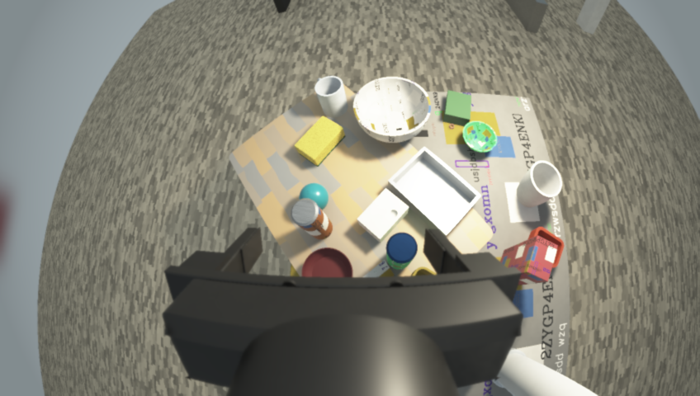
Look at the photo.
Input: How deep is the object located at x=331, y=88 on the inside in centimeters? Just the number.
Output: 8.5
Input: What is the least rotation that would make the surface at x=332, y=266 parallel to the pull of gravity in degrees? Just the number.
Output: 90
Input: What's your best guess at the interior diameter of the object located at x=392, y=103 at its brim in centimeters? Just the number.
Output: 17.1
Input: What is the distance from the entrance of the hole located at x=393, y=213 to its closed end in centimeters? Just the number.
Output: 0.8
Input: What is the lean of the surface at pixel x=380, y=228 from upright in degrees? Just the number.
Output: 90
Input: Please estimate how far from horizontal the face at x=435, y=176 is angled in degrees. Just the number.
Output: 1
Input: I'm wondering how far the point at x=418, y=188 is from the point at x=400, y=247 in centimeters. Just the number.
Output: 20.7
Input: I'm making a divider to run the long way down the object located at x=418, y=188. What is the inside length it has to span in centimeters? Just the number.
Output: 15.6
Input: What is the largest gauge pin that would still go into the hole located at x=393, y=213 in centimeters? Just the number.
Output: 1.7
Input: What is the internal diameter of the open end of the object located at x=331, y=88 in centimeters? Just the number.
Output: 6.4
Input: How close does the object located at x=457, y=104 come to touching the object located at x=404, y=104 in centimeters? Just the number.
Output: 5.4
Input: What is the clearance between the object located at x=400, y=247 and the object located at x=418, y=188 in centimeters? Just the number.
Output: 6.8
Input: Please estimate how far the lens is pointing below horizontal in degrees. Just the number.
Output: 68
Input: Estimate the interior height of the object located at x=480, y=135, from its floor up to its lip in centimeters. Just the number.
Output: 3.8
